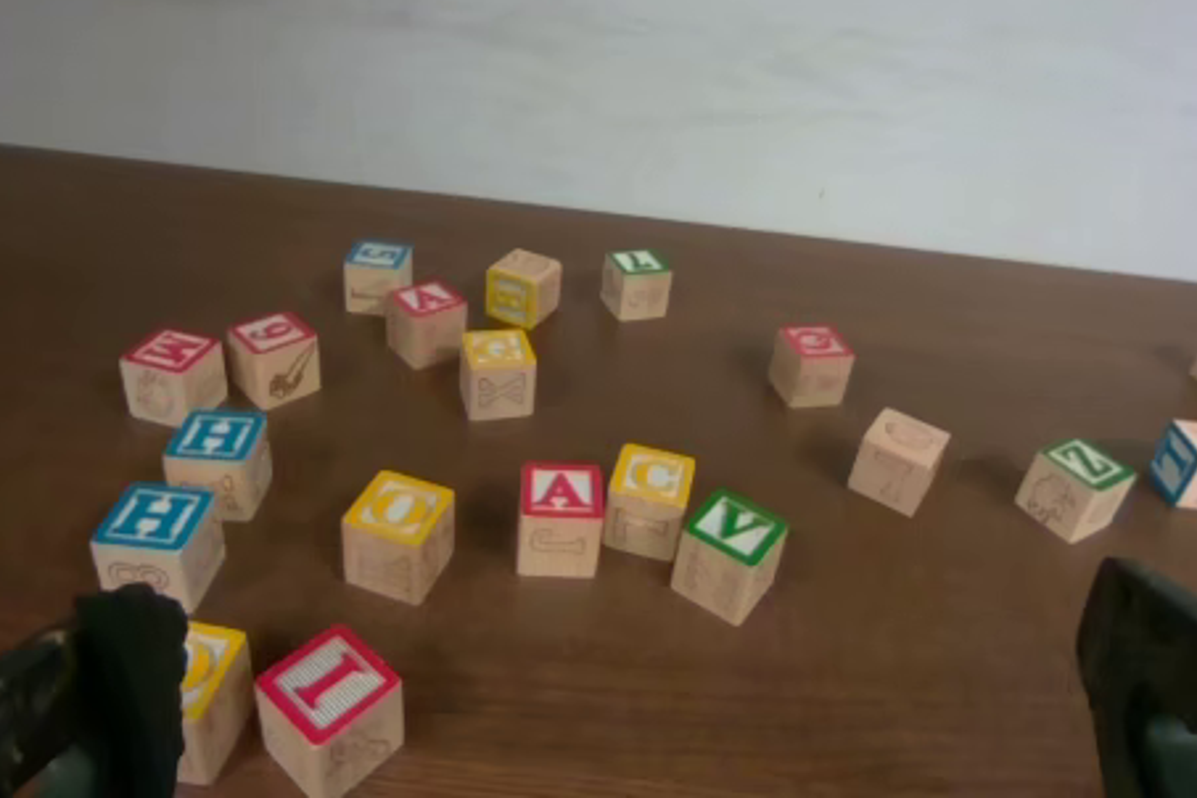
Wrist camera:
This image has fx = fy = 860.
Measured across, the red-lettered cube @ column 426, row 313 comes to 0.037 meters.
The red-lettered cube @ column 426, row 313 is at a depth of 0.419 meters.
